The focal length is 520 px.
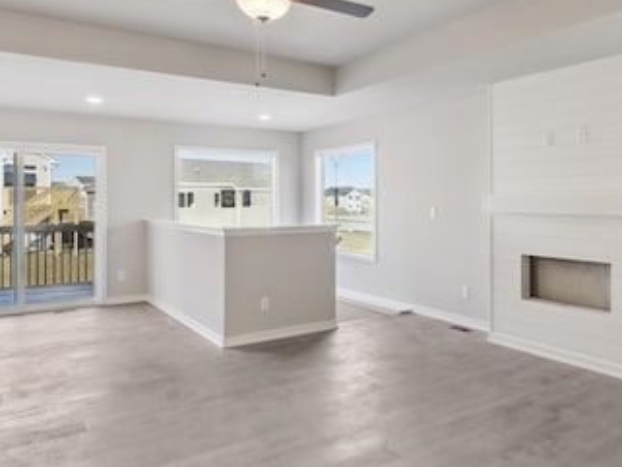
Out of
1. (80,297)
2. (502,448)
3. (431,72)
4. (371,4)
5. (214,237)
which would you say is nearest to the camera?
(502,448)

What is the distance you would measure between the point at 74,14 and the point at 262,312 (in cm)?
300

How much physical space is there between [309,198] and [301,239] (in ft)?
10.1

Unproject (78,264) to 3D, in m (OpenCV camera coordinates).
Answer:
(-3.00, 0.38, 7.32)

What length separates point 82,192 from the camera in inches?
286

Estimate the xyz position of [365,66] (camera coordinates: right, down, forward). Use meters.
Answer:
(0.56, -1.66, 5.05)

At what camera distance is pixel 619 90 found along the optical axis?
377 centimetres

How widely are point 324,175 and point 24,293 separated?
427 cm

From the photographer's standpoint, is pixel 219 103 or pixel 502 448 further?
pixel 219 103

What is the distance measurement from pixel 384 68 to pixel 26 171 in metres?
4.75

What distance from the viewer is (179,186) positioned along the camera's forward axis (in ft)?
25.5

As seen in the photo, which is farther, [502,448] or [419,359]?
[419,359]

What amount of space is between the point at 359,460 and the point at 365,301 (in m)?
4.26

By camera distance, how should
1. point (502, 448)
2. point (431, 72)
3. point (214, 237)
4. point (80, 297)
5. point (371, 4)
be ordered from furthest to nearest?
point (80, 297) > point (214, 237) > point (431, 72) > point (371, 4) > point (502, 448)

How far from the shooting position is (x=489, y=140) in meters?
5.05

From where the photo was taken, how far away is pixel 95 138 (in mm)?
7147

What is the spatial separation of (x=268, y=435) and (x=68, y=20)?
136 inches

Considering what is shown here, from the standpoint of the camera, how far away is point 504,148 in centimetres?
476

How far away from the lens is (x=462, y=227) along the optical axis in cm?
559

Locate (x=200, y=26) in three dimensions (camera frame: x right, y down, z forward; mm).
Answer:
(-880, -1715, 4326)

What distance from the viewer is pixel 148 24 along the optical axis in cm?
430

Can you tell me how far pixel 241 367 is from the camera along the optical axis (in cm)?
443

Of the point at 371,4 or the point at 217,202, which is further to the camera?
the point at 217,202
